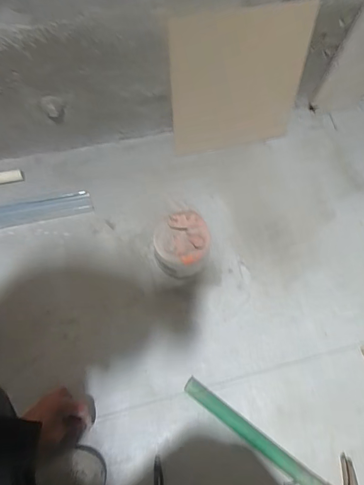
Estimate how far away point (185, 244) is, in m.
0.61
